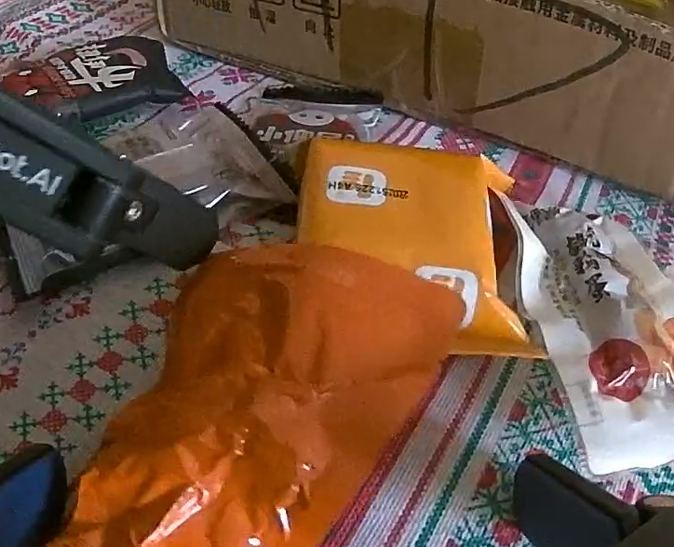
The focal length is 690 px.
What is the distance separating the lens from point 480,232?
0.18m

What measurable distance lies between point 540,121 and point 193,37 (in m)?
0.15

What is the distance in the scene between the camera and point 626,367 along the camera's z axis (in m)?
0.16

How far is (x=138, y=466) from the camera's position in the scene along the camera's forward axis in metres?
0.12

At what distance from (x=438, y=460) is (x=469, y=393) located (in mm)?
22

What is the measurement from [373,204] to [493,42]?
0.08 m

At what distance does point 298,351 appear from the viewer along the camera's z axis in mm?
147

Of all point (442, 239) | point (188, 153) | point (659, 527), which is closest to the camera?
point (659, 527)

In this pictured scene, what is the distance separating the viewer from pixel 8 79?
242mm

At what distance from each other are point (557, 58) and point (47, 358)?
0.18m

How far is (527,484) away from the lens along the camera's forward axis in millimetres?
122

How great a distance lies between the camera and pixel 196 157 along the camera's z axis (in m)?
0.23

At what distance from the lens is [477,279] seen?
0.17 metres

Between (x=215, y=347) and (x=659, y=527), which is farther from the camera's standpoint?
(x=215, y=347)

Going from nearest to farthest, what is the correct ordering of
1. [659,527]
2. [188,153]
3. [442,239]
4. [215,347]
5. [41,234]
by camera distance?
[659,527], [41,234], [215,347], [442,239], [188,153]

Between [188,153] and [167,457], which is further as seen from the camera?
[188,153]

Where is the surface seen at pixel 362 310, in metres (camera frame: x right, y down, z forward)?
(0.006, 0.008, 0.152)

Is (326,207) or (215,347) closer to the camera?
(215,347)

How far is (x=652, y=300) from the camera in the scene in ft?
0.58

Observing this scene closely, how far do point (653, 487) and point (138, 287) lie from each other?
0.15m

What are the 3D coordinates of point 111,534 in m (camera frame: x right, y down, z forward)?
(-0.040, 0.046, 0.113)

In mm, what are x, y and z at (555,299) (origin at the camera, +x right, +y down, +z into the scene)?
(59, 7, 182)
